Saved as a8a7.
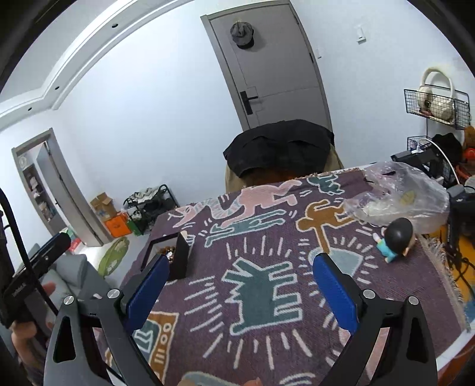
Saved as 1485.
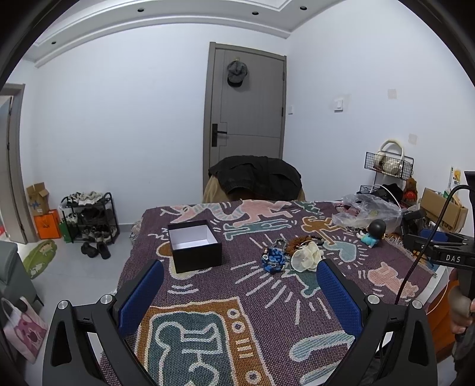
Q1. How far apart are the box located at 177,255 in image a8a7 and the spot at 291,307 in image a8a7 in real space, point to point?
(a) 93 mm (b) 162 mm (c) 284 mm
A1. (c)

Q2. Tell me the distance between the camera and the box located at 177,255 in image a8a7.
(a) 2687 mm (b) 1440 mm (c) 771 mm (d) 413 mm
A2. (d)

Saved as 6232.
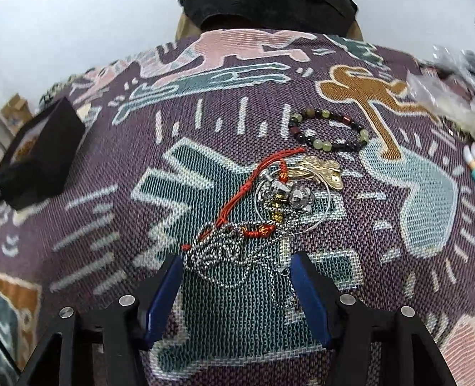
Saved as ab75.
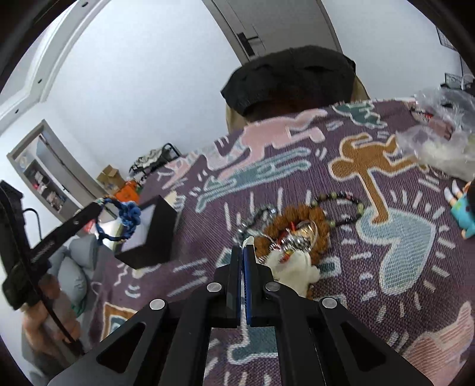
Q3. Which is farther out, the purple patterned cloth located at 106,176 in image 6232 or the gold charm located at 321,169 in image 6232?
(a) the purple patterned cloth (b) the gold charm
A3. (a)

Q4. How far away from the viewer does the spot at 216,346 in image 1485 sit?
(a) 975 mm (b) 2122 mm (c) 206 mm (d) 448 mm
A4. (c)

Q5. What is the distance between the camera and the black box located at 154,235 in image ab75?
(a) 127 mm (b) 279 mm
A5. (b)

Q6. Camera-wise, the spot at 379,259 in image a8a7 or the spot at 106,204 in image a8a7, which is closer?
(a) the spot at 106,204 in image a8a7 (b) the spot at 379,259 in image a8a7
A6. (b)

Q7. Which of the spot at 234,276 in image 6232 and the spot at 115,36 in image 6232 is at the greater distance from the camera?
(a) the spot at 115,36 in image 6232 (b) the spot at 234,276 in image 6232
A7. (a)

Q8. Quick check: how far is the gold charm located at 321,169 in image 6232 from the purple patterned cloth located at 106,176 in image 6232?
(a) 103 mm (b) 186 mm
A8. (b)

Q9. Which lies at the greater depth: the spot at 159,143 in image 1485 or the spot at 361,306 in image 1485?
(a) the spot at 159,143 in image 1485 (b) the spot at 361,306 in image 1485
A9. (a)

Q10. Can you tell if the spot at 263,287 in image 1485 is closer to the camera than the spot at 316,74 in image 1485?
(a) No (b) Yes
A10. (b)

